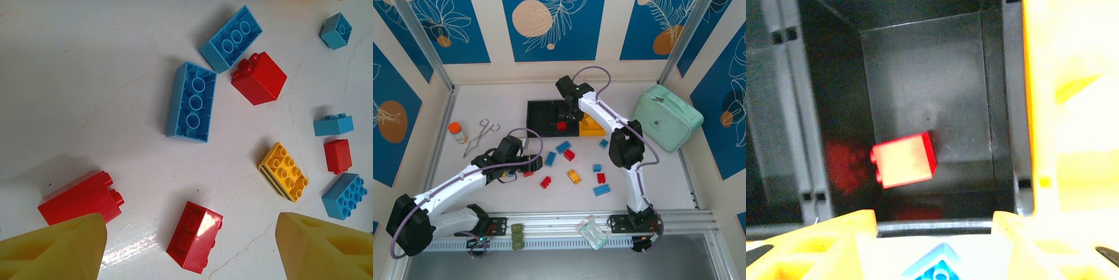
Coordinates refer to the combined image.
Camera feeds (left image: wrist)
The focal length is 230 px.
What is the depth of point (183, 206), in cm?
20.8
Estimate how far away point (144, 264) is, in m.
0.19
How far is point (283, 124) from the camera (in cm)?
27.4
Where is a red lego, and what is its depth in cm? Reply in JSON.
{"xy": [194, 236], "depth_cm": 17.8}
